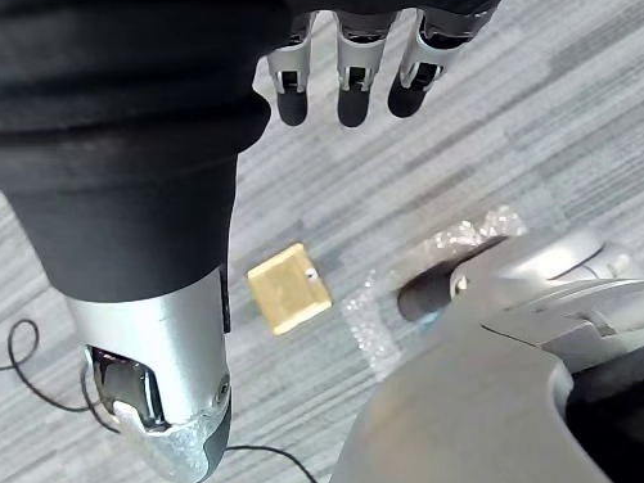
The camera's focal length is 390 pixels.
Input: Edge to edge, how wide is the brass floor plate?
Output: 12 cm
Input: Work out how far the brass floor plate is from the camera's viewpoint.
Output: 65 cm
